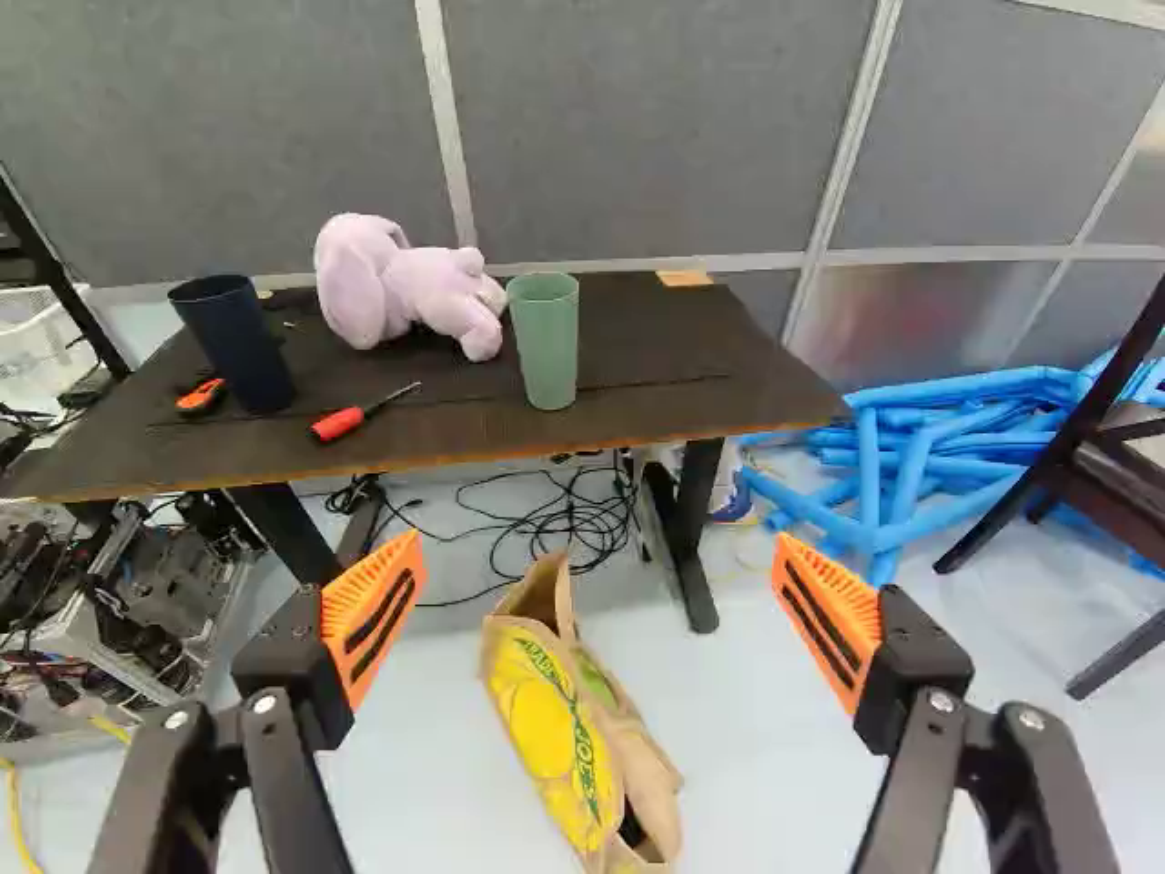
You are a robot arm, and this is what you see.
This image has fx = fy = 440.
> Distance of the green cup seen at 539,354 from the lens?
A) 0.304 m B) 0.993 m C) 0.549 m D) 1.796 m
C
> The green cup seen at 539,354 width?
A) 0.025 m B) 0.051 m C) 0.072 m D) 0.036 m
C
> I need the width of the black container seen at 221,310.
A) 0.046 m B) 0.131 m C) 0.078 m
C
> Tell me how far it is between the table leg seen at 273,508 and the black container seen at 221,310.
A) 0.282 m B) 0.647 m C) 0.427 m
C
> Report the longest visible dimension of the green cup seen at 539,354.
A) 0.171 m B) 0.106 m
A
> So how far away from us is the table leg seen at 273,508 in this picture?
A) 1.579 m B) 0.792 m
B
